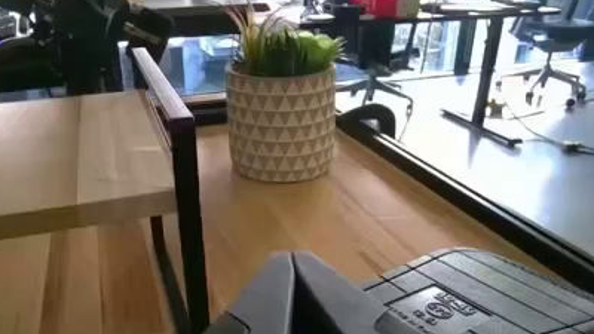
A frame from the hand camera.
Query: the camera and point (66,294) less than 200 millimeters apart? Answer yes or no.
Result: no
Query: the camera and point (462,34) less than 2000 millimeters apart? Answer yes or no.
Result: no
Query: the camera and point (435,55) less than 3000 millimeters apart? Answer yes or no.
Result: no
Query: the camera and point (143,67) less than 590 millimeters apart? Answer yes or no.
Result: yes
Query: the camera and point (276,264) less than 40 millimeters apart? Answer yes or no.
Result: no
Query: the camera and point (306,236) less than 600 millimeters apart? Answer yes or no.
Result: yes
